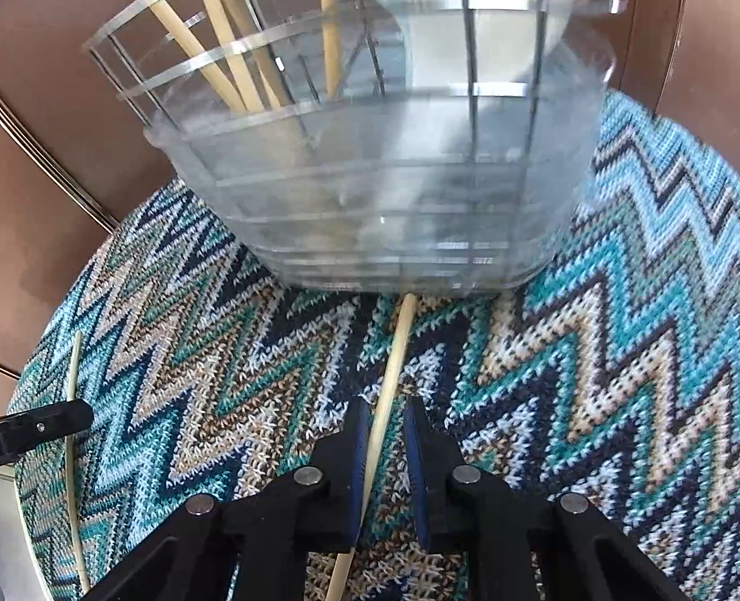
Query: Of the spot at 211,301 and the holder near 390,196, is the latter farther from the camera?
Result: nope
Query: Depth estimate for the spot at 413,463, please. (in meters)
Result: about 0.092 meters
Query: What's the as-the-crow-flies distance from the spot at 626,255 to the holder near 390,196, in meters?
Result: about 0.128 meters
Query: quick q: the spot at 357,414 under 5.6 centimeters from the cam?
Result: nope
